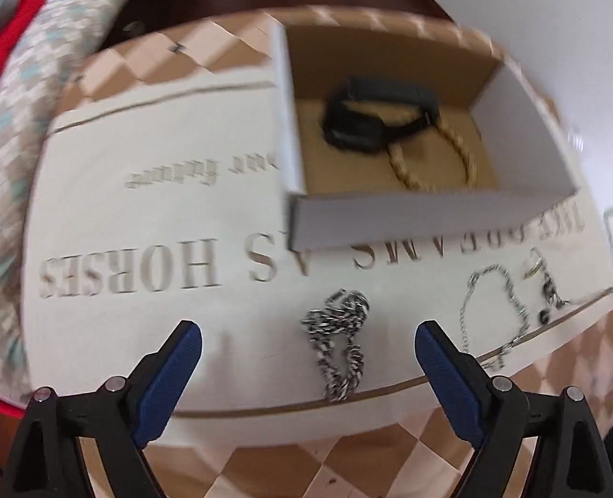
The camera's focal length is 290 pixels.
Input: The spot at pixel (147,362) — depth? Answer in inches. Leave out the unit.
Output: 3.2
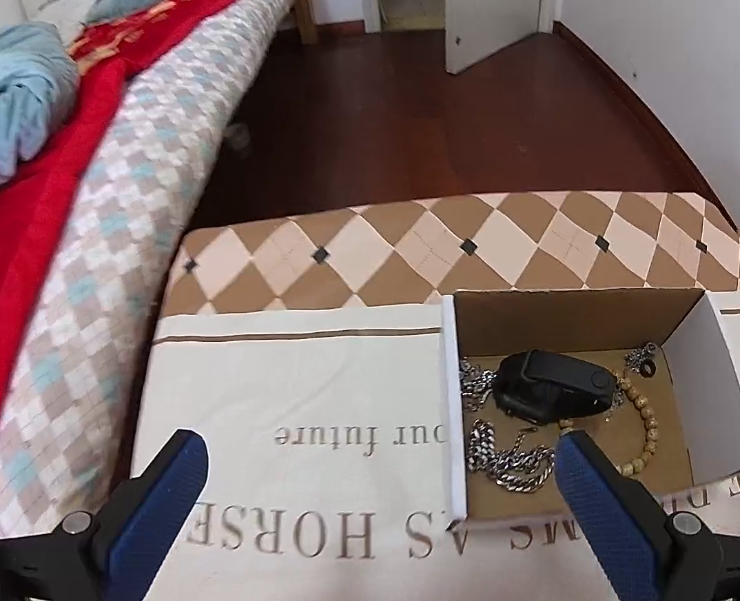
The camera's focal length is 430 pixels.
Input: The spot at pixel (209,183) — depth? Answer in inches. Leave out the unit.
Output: 45.7
